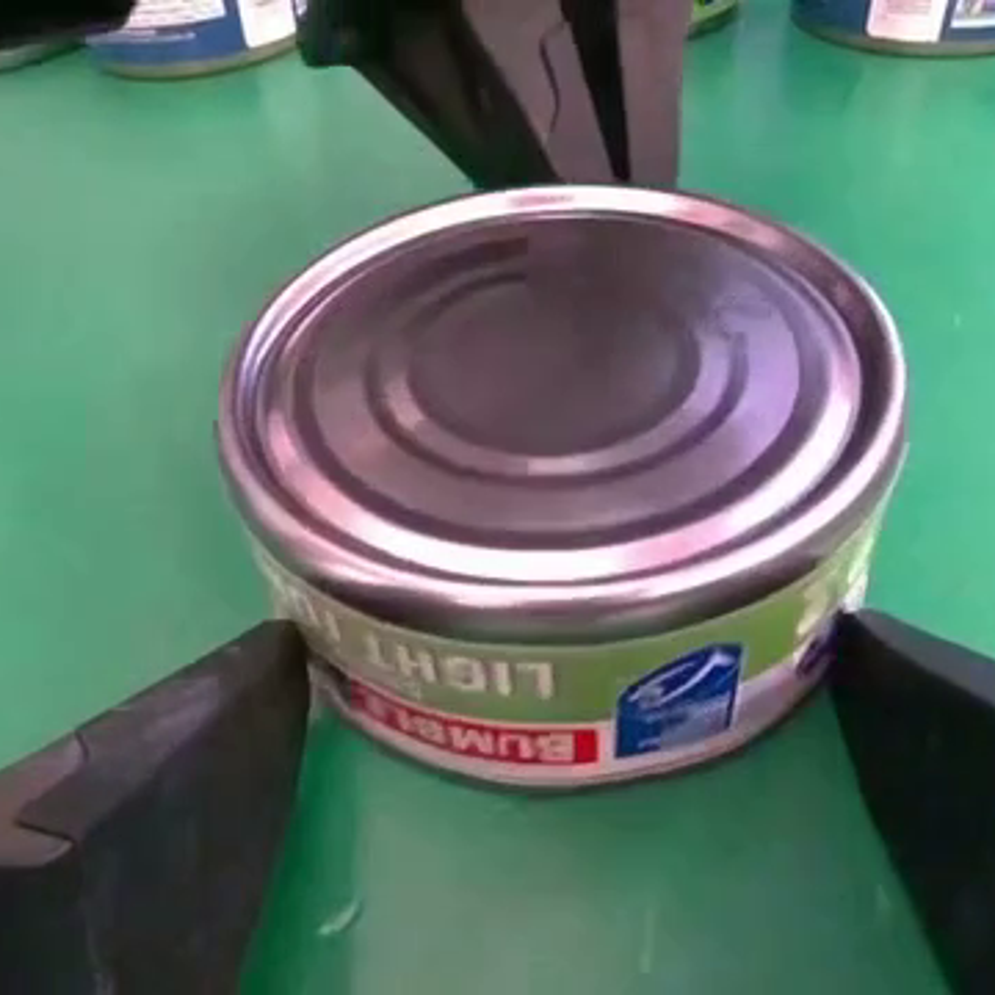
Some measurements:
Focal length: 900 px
Question: Do you know how wide the Bumble Bee tuna tin is? Give it in mm. A rough figure will do. Answer in a sentence.
Answer: The estimated width of the Bumble Bee tuna tin is 69 mm.

